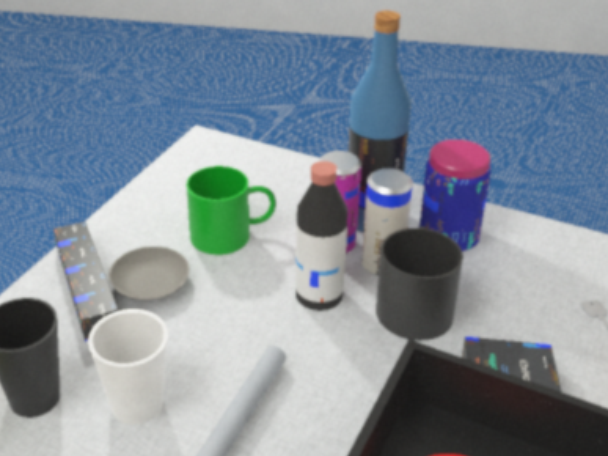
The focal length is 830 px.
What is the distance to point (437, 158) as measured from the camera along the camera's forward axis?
1061mm

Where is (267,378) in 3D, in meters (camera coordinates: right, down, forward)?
(-0.040, 0.160, 0.909)

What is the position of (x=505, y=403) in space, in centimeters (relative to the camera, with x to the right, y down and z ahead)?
(19.6, 17.2, 86.5)

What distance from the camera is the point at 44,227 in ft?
7.95

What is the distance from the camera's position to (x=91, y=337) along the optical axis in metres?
0.84

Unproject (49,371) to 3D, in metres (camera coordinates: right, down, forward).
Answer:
(-0.263, 0.149, 0.851)

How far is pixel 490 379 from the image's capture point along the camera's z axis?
0.85 meters

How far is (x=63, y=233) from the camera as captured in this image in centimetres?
107.4

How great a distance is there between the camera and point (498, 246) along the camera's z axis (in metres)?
1.14

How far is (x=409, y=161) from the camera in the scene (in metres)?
2.75

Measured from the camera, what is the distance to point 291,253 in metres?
1.11

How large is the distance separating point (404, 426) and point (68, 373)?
1.216 feet

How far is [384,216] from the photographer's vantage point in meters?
1.02
